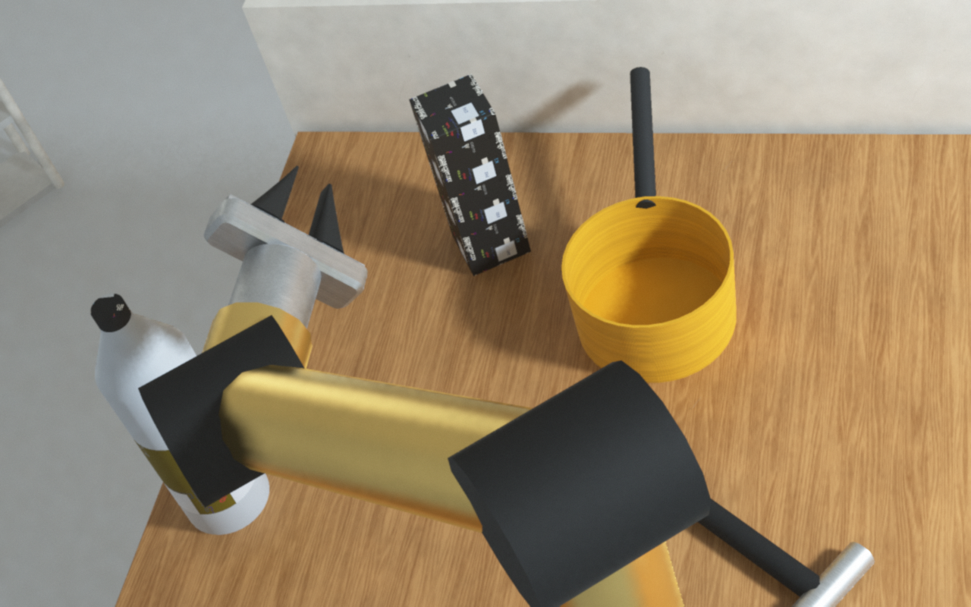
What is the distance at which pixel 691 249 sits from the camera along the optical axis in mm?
1500

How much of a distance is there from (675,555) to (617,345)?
0.21m

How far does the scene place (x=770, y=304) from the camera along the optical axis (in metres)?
1.47

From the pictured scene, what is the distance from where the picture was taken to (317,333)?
1561 millimetres

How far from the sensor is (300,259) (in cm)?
108.2

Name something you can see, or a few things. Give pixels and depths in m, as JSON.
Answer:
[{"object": "box", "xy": [471, 173], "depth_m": 1.459}]

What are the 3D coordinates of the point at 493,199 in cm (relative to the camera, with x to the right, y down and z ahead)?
(0.8, -10.9, 149.6)

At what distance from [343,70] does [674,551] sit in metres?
0.71

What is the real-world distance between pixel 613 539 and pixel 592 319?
0.66 metres

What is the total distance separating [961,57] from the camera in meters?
1.49

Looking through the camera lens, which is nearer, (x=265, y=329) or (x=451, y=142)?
(x=265, y=329)

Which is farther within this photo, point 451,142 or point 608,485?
point 451,142

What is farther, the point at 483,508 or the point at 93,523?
the point at 93,523

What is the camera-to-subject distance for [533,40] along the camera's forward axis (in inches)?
62.52

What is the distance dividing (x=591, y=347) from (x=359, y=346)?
26.2 centimetres

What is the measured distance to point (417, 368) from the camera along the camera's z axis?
4.934 feet

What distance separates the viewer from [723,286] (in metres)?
1.37

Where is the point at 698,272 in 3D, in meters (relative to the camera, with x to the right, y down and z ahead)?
(0.225, -0.033, 1.507)
